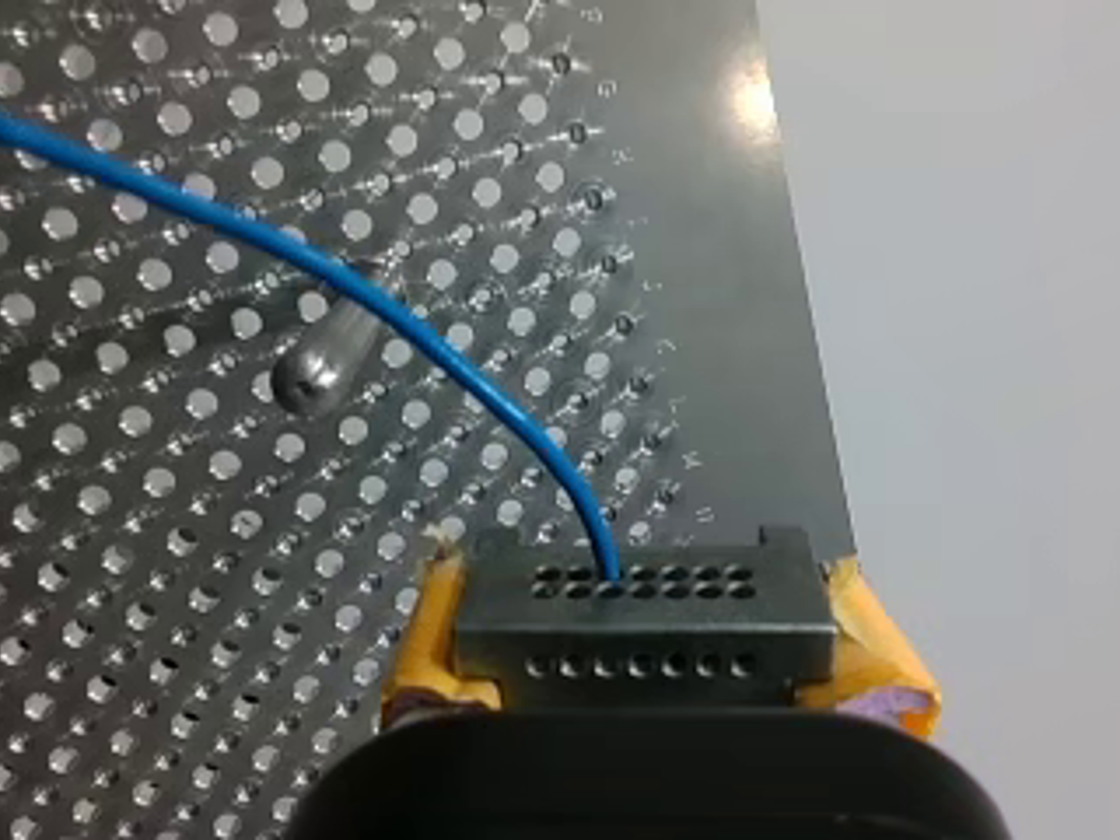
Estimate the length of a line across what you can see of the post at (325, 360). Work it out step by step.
True size ≈ 1.1 cm
Endpoints: (298, 339), (351, 379)
Size in the image = √((351 − 298)² + (379 − 339)²) = 66 px
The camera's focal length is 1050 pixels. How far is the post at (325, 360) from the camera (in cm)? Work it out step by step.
Depth = focal length × true size ÷ size in the image = 1050 × 1.1 ÷ 66 = 17.5 cm
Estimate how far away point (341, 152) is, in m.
0.310
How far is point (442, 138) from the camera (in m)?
0.313
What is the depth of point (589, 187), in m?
0.323
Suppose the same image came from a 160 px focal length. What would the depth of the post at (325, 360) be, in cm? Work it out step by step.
Depth = focal length × true size ÷ size in the image = 160 × 1.1 ÷ 66 = 2.7 cm
